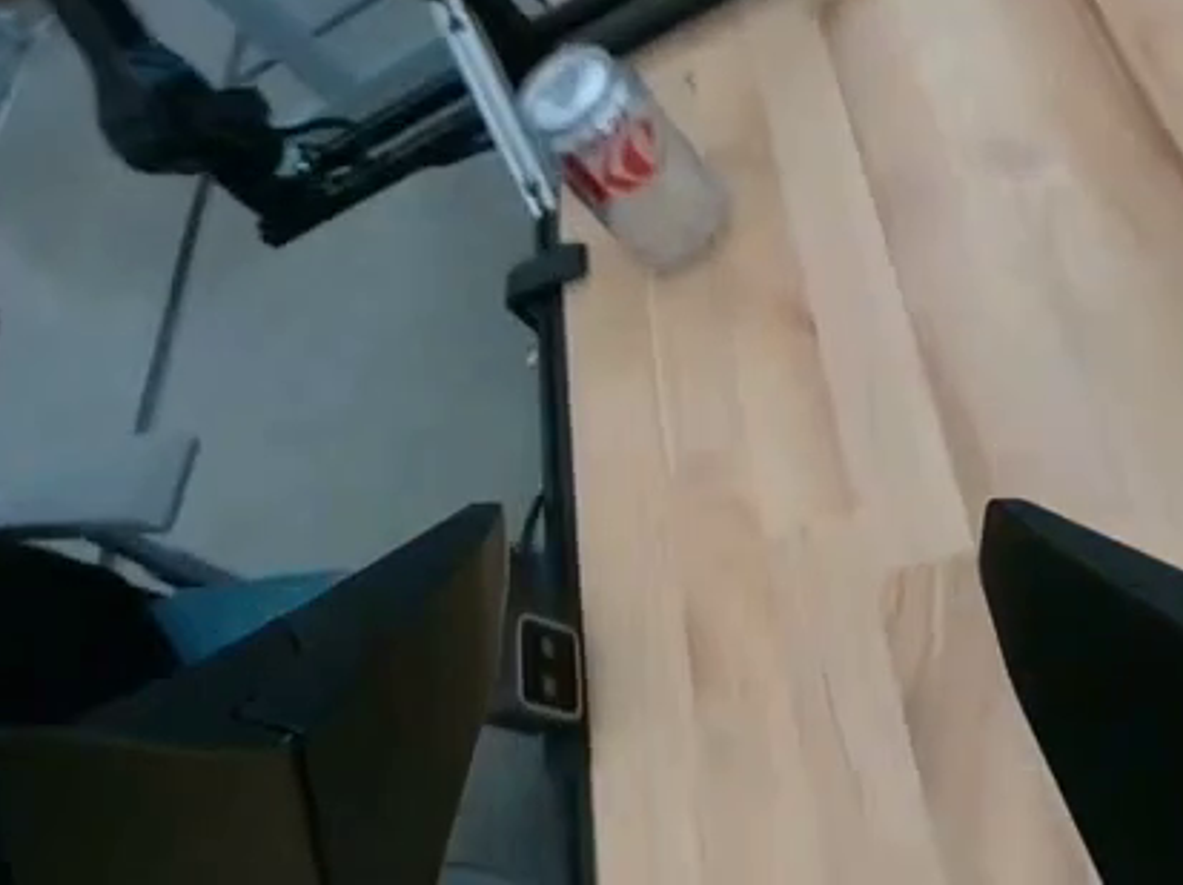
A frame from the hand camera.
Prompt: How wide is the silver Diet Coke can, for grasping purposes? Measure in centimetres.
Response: It's about 6.0 centimetres across.

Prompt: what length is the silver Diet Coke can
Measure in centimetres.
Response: Estimated 13.2 centimetres.

